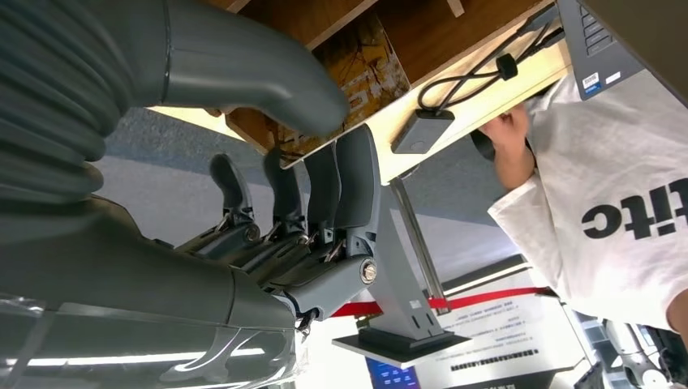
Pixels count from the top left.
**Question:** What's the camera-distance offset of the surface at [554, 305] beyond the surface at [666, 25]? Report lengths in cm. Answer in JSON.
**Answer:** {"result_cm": 614}

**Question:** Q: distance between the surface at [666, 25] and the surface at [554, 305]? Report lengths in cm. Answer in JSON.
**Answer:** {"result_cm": 738}

